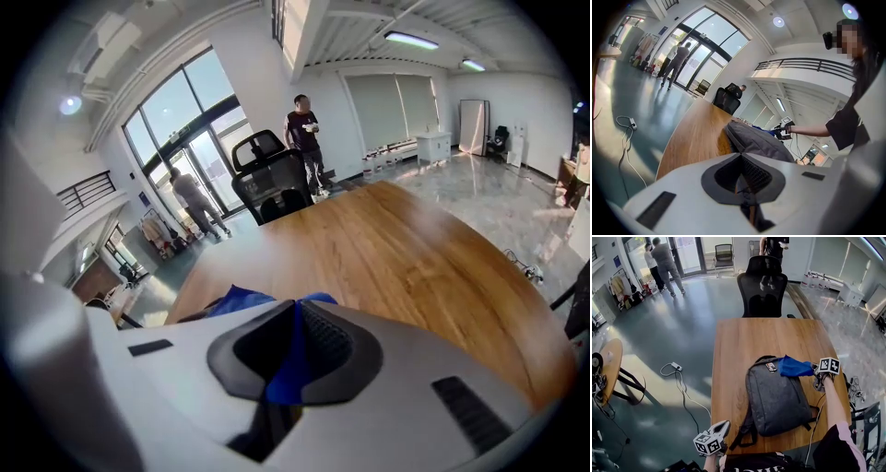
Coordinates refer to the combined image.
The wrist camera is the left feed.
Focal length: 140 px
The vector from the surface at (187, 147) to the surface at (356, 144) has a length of 435.5 cm.
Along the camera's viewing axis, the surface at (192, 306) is 37.9 cm out.
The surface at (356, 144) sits 289.8 cm from the camera.
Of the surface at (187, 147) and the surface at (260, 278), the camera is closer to the surface at (260, 278).
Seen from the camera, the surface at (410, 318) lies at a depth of 16.6 cm.
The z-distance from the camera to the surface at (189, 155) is 295.5 cm.
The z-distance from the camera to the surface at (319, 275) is 31.6 cm.
